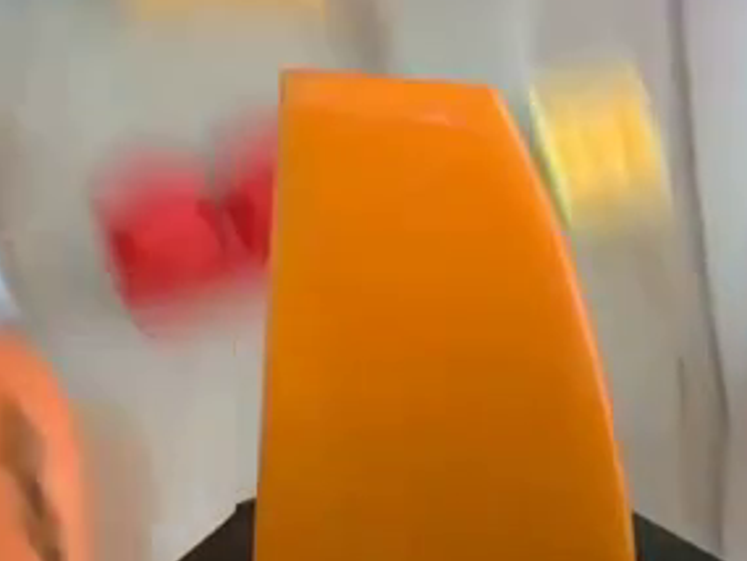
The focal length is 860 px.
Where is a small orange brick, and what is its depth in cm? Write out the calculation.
Position in the image: (425, 436)
Endpoints: (260, 475), (622, 475)
Span in pixels = 622 - 260 = 362 px
Real span ≈ 3.4 cm
Depth = focal length * real span / span in pixels = 860 * 3.4 / 362 = 8.1 cm
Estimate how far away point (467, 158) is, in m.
0.08
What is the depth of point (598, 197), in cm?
23.5
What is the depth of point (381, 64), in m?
0.27
